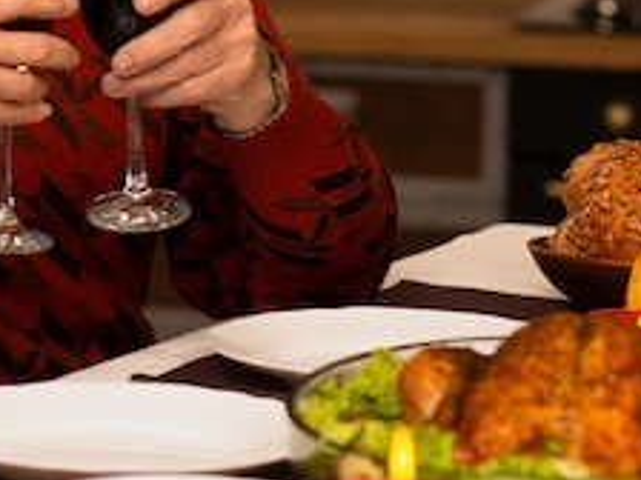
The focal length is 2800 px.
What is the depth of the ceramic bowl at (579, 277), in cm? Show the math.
Endpoints: (527, 248), (628, 282)
Real size ≈ 8.4 cm
Apparent size = √((628 - 527)² + (282 - 248)²) = 107 px
Distance = focal length · real size / apparent size = 2800 · 8.4 / 107 = 219.8 cm
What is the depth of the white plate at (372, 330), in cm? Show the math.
Endpoints: (213, 350), (518, 324)
Real size ≈ 23.7 cm
Apparent size = √((518 - 213)² + (350 - 324)²) = 306 px
Distance = focal length · real size / apparent size = 2800 · 23.7 / 306 = 216.9 cm
